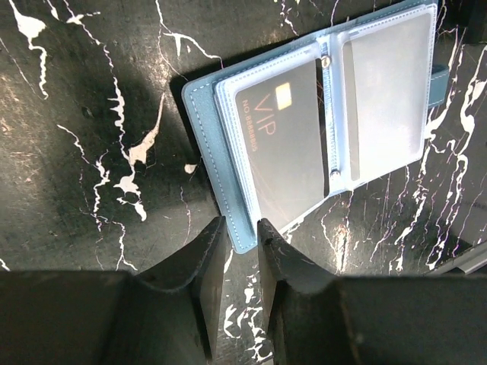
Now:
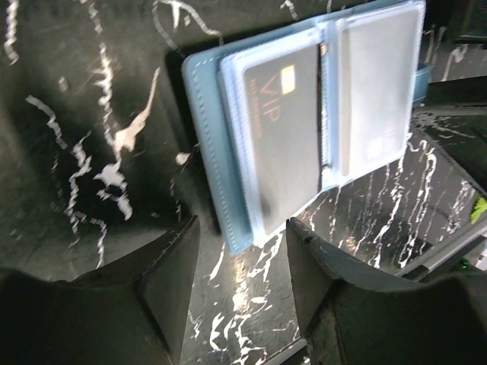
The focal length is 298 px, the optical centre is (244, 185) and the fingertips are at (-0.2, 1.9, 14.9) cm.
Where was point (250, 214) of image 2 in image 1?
[251, 218]
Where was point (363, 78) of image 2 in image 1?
[369, 86]
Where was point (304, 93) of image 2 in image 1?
[303, 106]
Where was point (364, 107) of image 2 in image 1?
[373, 114]
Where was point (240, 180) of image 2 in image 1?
[240, 188]
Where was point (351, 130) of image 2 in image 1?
[359, 136]
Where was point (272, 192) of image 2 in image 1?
[272, 198]
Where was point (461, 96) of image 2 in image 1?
out of view
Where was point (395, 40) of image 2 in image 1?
[404, 47]
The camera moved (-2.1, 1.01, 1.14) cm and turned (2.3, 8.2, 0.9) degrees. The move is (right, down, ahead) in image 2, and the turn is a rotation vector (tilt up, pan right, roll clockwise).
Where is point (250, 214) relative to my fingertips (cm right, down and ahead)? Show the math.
In image 1: (251, 218)
Lens distortion: small
Without the rotation = (251, 218) rotated by (-2.3, -8.2, -0.9) degrees = (209, 231)
Parallax in x = 209 - 250 = -41 px
Pixels from centre = 209 - 244 = -35 px
Depth = (focal length × move right - pixels from centre × move ahead) / parallax = (298 × (-2.1) - (-35) × 1.14) / (-41) = (-625.8 - (-39.9)) / (-41) = -585.9 / (-41) = 14.3 cm
Right of the camera = (x - centre x) × depth / focal length = (250 - 244) × 14.3 / 298 = 0.3 cm
Down from the camera = (y - centre y) × depth / focal length = (214 - 185) × 14.3 / 298 = 1.4 cm
Offset = (right, down, depth) - fingertips = (0.3, 1.4, 14.3) - (-0.2, 1.9, 14.9) = (0.5, -0.5, -0.6) cm
Between the fingers? yes
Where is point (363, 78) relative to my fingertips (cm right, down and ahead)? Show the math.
In image 1: (369, 86)
Lens distortion: small
Without the rotation = (369, 86) rotated by (-2.3, -8.2, -0.9) degrees = (319, 102)
Parallax in x = 319 - 363 = -44 px
Pixels from centre = 319 - 244 = 75 px
Depth = (focal length × move right - pixels from centre × move ahead) / parallax = (298 × (-2.1) - 75 × 1.14) / (-44) = (-625.8 - 85.5) / (-44) = -711.3 / (-44) = 16.2 cm
Right of the camera = (x - centre x) × depth / focal length = (363 - 244) × 16.2 / 298 = 6.5 cm
Down from the camera = (y - centre y) × depth / focal length = (78 - 185) × 16.2 / 298 = -5.8 cm
Offset = (right, down, depth) - fingertips = (6.5, -5.8, 16.2) - (-0.2, 1.9, 14.9) = (6.7, -7.7, 1.3) cm
Between the fingers? no
